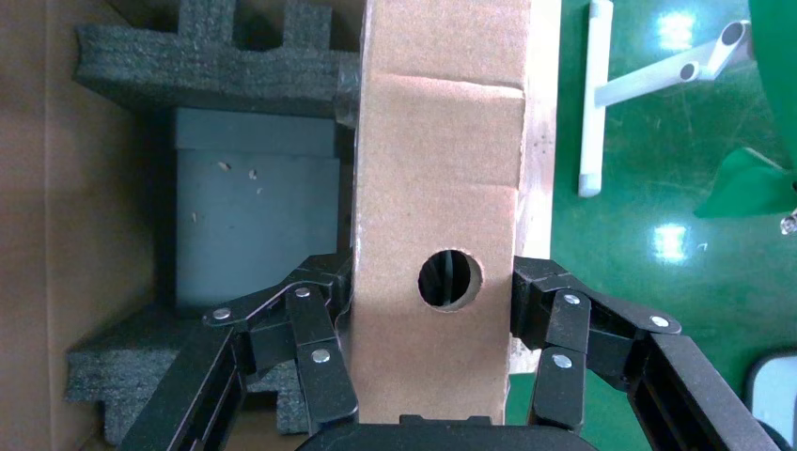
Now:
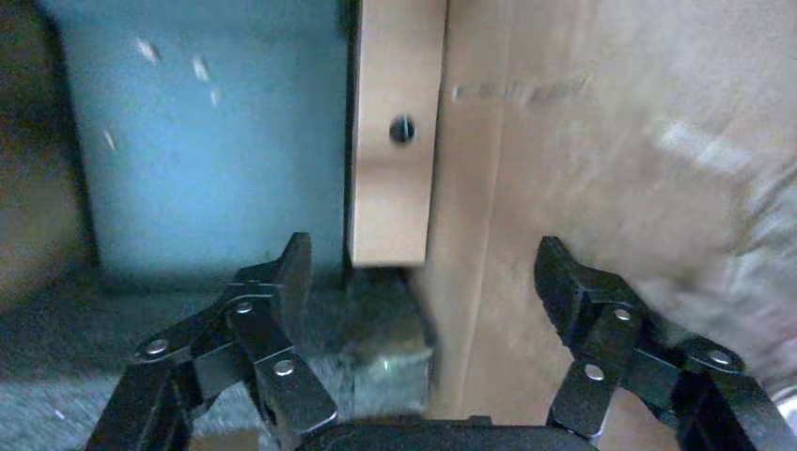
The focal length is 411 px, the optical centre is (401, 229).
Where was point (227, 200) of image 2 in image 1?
[261, 255]
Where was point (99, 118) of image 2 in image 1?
[189, 204]
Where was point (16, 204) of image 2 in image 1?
[139, 254]
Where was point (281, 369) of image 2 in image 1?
on the gripper
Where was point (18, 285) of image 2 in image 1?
[131, 304]
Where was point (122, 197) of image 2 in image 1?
[196, 252]
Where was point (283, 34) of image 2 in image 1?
[302, 155]
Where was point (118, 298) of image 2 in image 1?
[185, 319]
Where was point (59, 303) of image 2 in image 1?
[151, 319]
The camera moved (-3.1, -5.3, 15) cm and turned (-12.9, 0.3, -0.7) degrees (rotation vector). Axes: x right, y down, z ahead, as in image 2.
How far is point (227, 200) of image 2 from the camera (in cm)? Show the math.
Match in image 1: (261, 255)
Lens distortion: small
With the camera's turn undone = (261, 255) rotated by (12.9, -0.3, 0.7) degrees = (257, 160)
Disparity in y = 160 - 200 = -40 px
Pixels from centre = 160 - 229 = -69 px
Depth = (focal length * move down - pixels from centre * move ahead) / disparity = (411 * (-5.3) - (-69) * 15) / (-40) = (-2178.3 - (-1035)) / (-40) = -1143.3 / (-40) = 28.6 cm
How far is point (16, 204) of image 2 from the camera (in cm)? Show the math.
Match in image 1: (139, 254)
Lens distortion: small
With the camera's turn undone = (139, 254) rotated by (12.9, -0.3, 0.7) degrees = (133, 157)
Disparity in x = 133 - 16 = 117 px
Pixels from centre = 133 - 401 = -268 px
Depth = (focal length * move right - pixels from centre * move ahead) / disparity = (411 * (-3.1) - (-268) * 15) / 117 = (-1274.1 - (-4020)) / 117 = 2745.9 / 117 = 23.5 cm
